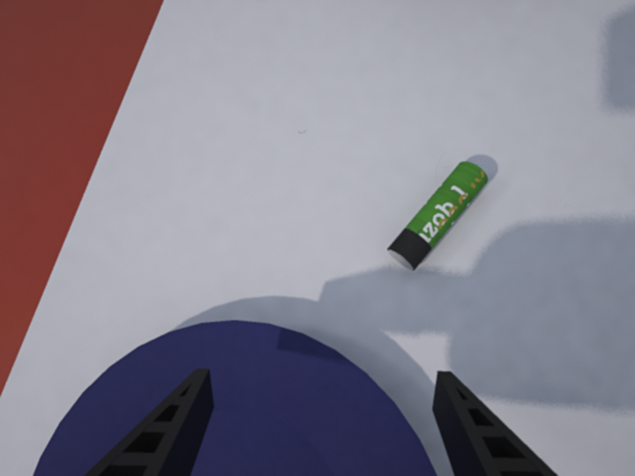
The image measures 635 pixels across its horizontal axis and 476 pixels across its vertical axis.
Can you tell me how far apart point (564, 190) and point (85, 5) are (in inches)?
73.61

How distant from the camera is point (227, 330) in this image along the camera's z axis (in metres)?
0.141

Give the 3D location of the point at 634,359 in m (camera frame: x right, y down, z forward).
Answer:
(0.121, 0.046, 0.135)

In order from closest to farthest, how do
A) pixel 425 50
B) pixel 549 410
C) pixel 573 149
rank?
pixel 549 410 → pixel 573 149 → pixel 425 50

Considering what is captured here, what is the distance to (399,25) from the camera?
0.606ft

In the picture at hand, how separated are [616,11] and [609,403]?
0.587 ft

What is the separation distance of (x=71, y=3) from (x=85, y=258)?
5.916ft

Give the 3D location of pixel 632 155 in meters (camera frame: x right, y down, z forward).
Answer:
(0.136, -0.036, 0.154)

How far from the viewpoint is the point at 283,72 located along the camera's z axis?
7.35 inches

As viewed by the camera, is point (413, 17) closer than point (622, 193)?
No

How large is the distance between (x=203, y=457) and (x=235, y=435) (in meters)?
0.016

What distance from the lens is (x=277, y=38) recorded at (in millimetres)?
192

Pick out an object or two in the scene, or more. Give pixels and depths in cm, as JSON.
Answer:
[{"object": "battery", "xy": [437, 214], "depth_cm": 14.4}]

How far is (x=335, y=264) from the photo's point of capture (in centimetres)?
15.8

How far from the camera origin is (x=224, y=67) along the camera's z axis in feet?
0.630

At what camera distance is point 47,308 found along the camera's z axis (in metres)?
0.171

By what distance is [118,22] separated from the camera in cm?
137.5

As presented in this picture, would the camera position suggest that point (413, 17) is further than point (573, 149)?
Yes
